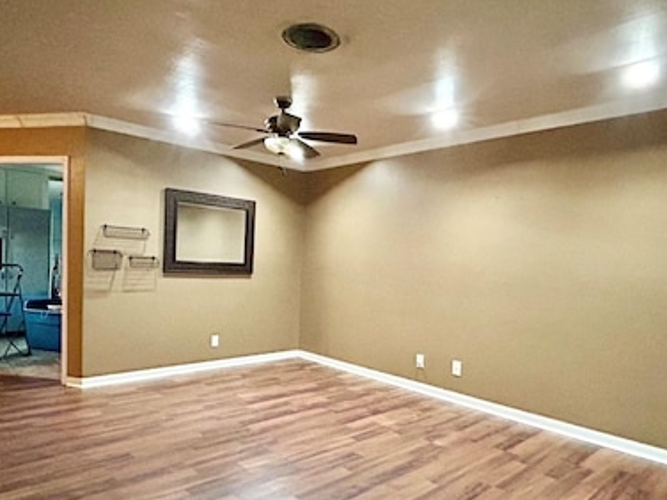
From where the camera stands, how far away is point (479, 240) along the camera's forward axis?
4.41 m

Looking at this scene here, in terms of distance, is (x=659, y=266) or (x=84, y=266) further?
(x=84, y=266)

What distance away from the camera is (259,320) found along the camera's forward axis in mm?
5907

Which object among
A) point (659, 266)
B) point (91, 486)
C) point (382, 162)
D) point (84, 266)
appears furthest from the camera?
point (382, 162)

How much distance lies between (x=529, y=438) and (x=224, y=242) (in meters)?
3.83

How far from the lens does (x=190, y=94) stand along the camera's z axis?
385 cm

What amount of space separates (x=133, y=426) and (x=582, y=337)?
3571 millimetres

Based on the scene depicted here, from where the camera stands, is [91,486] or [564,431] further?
[564,431]

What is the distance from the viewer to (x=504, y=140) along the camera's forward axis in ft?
14.1

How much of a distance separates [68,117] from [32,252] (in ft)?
14.0

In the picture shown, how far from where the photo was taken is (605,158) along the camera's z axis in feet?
12.0

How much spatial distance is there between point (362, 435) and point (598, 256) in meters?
2.30

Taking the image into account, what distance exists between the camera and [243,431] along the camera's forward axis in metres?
3.50

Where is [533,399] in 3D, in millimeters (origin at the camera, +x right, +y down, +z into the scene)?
(1717, 1299, 3920)

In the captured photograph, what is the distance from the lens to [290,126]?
3.63 meters

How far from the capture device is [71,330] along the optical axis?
15.0 ft

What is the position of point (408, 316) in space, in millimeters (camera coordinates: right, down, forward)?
(811, 728, 4970)

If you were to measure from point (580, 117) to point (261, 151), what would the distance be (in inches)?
135

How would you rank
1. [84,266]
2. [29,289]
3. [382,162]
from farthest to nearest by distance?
[29,289]
[382,162]
[84,266]

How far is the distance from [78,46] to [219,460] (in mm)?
2731

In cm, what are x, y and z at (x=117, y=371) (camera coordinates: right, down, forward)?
(-216, 124, 470)

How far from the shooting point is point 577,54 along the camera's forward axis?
2.80 meters

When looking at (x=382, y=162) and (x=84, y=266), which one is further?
(x=382, y=162)
